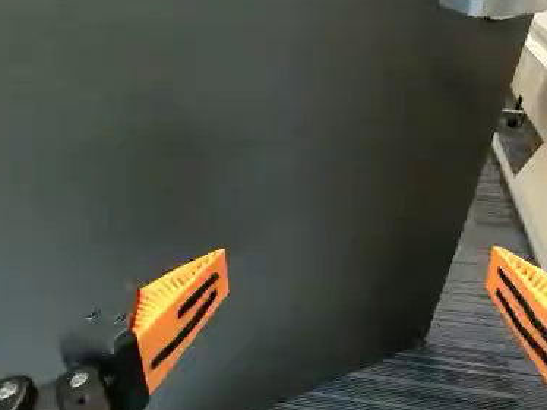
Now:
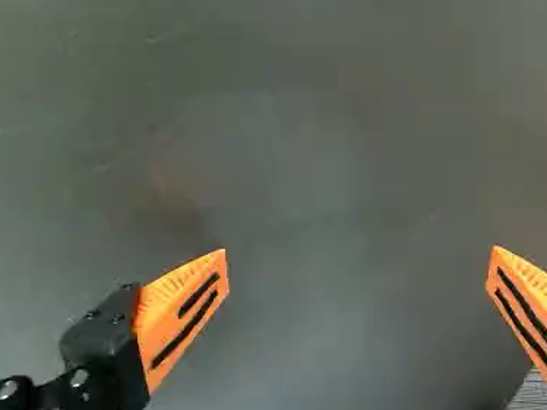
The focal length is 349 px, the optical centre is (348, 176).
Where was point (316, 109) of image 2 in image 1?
[243, 2]
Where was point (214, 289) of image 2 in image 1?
on the gripper
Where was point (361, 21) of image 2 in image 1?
out of view
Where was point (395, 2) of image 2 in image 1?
out of view
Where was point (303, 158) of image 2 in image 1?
[237, 30]
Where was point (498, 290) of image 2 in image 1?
on the gripper
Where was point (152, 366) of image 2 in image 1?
on the gripper
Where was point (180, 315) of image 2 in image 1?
on the gripper
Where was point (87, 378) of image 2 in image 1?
on the gripper
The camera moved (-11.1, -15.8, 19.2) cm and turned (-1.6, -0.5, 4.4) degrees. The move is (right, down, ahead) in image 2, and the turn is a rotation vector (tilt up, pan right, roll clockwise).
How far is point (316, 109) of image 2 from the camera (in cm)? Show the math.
In image 1: (243, 2)
Lens distortion: small
Without the rotation = (243, 2) rotated by (1.6, 0.5, -4.4) degrees = (231, -1)
Shift in y = -1 - 109 = -110 px
Pixels from centre = -1 - 176 = -177 px
Depth = (focal length × move down - pixels from centre × move ahead) / shift = (349 × (-15.8) - (-177) × 19.2) / (-110) = (-5514.2 - (-3398.4)) / (-110) = -2115.8 / (-110) = 19.2 cm
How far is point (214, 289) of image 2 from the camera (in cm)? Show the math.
In image 1: it moves with the camera, so can't triangulate
Depth ≈ 17.8 cm
